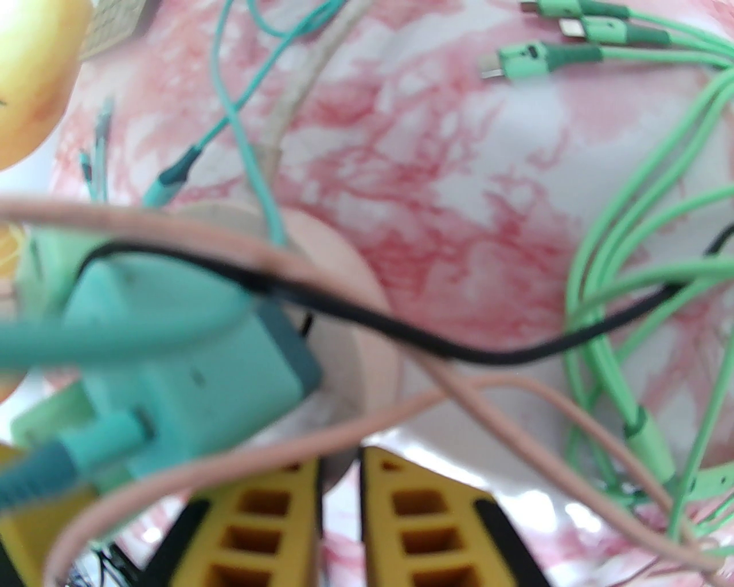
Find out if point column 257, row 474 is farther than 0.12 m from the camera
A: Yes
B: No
B
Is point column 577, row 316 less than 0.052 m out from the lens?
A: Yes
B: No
B
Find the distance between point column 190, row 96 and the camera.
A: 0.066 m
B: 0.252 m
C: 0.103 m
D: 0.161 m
D
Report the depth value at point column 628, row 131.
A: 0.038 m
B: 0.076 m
B
